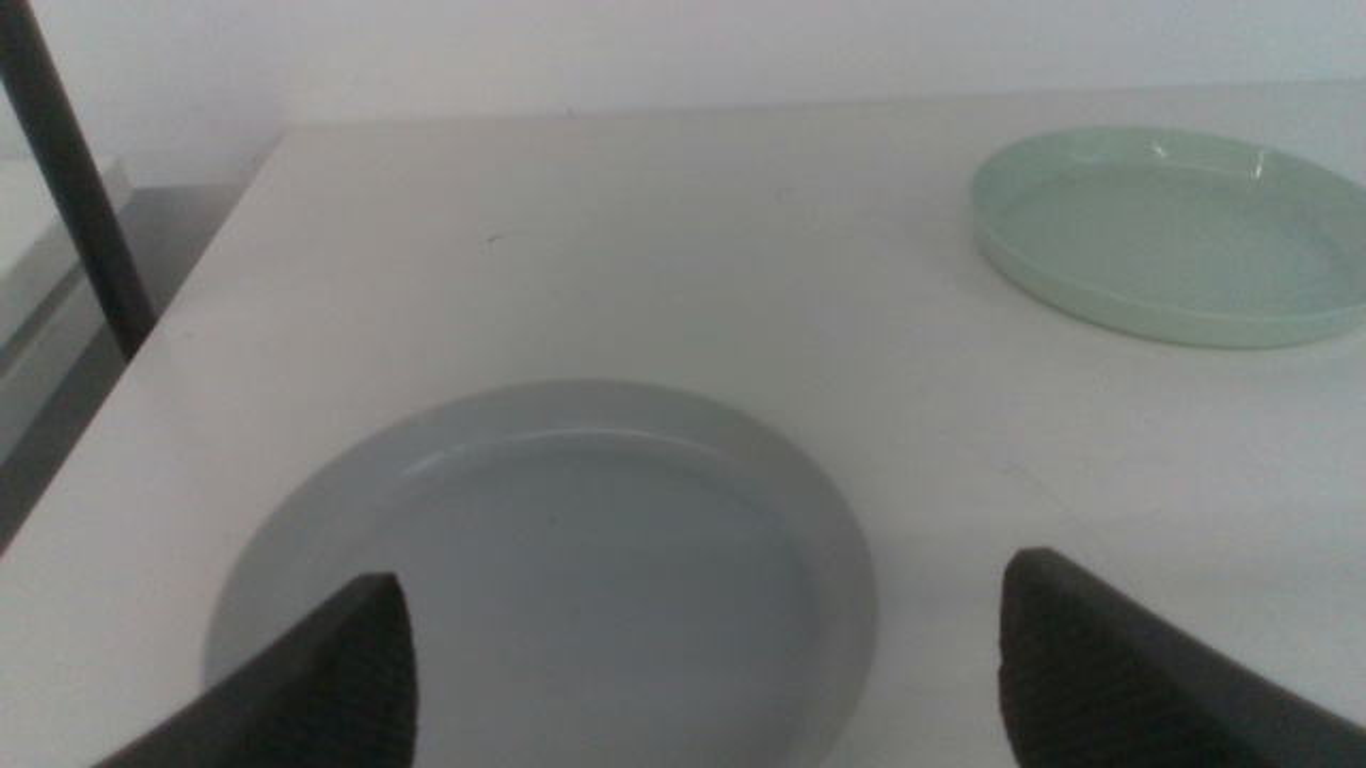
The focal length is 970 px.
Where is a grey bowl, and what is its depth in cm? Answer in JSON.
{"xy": [558, 566], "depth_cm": 30.2}
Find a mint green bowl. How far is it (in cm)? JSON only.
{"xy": [1174, 231], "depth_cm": 47.6}
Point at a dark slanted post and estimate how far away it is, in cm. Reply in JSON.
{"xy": [77, 182], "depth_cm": 39.6}
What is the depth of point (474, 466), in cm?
34.0
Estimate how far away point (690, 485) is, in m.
0.330
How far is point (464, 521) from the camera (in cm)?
31.8
